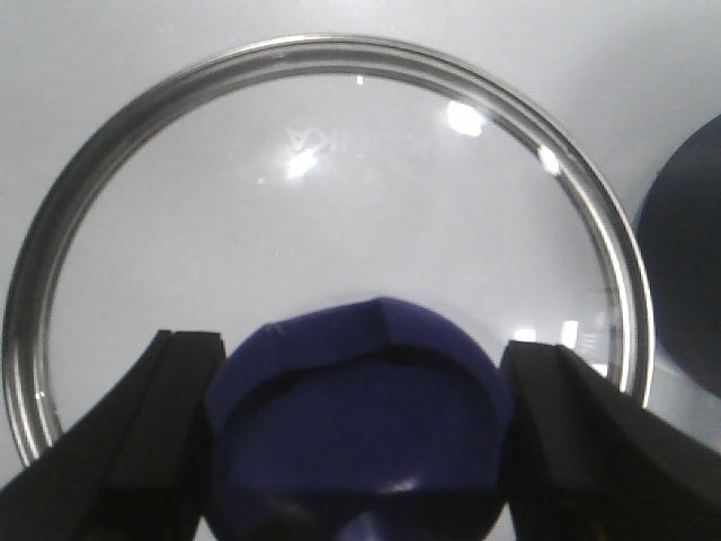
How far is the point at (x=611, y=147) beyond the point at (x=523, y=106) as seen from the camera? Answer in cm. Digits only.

11.1

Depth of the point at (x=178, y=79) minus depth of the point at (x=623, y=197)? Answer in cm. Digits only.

-11.5

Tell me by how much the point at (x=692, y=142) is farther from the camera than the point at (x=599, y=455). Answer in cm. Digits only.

18.7

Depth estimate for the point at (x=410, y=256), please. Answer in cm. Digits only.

27.9

